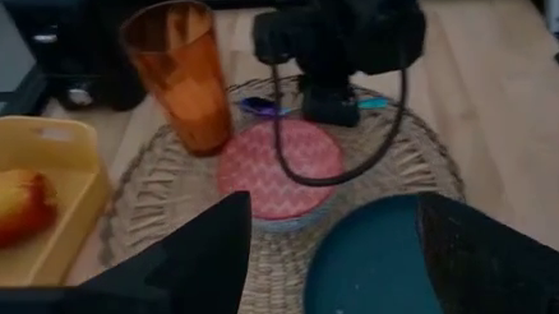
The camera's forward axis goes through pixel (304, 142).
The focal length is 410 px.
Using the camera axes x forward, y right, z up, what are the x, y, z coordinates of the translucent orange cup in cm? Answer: (43.2, -14.1, 11.1)
